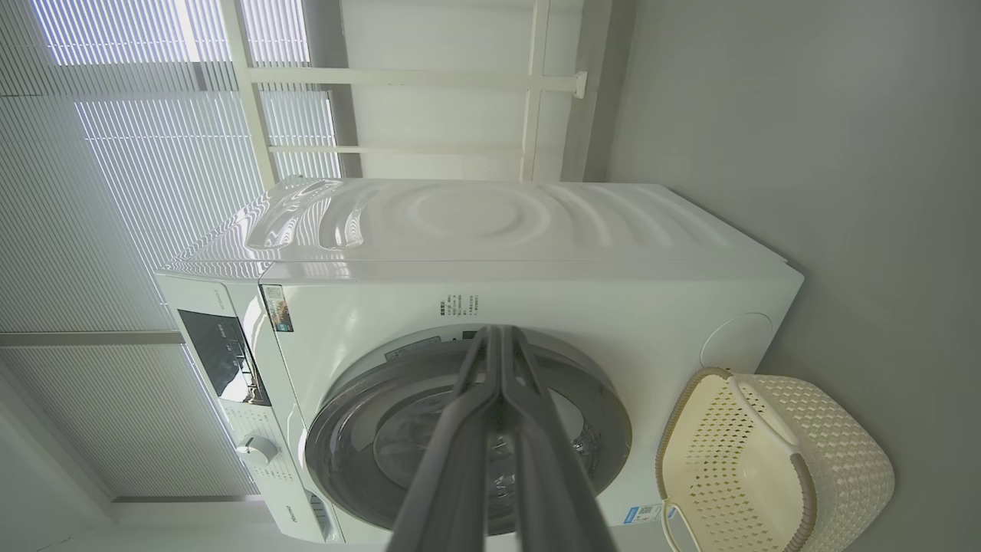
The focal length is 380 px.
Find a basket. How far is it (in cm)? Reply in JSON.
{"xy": [766, 467], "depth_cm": 59.3}
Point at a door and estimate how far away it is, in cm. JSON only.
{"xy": [598, 406], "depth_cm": 51.4}
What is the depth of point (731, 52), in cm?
65.4
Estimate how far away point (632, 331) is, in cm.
51.4
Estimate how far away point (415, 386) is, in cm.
49.1
